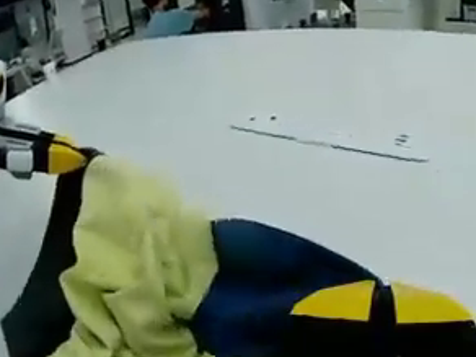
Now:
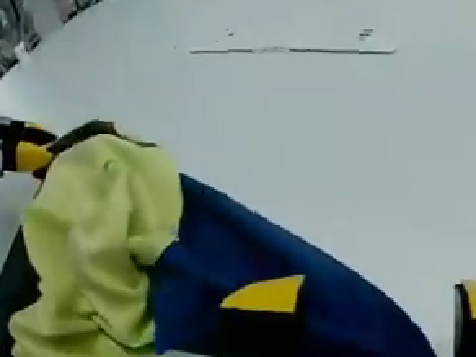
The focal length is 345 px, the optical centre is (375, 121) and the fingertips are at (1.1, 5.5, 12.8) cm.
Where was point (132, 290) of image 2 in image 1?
[172, 333]
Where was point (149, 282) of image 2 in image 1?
[187, 329]
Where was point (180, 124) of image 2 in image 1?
[222, 199]
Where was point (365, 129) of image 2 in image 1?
[398, 235]
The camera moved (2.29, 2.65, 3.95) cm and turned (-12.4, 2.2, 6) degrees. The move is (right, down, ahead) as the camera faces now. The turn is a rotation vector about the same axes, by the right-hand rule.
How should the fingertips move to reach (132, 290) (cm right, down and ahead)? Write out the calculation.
Same point in image 1: (172, 333)
Lens distortion: too large to triangulate
Depth ≈ 13.4 cm
Right of the camera ≈ -13.0 cm
Down from the camera ≈ 9.1 cm
From the fingertips = (right, down, depth) − fingertips = (-13.0, 9.1, 13.4) − (1.1, 5.5, 12.8) = (-14.1, 3.6, 0.6) cm
Between the fingers? no
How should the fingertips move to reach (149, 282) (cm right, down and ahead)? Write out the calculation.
Same point in image 1: (187, 329)
Lens distortion: too large to triangulate
Depth ≈ 14.4 cm
Right of the camera ≈ -12.4 cm
Down from the camera ≈ 8.9 cm
From the fingertips = (right, down, depth) − fingertips = (-12.4, 8.9, 14.4) − (1.1, 5.5, 12.8) = (-13.5, 3.4, 1.6) cm
Between the fingers? no
